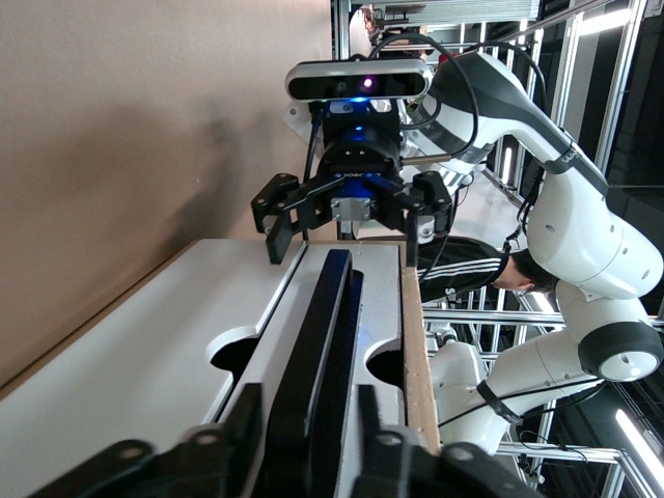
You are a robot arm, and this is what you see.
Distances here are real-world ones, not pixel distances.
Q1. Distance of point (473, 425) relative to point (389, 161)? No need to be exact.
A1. 73 cm

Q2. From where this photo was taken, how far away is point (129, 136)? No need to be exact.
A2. 29 cm

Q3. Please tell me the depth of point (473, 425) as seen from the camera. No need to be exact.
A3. 86 cm

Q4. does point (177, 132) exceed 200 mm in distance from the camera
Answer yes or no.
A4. yes

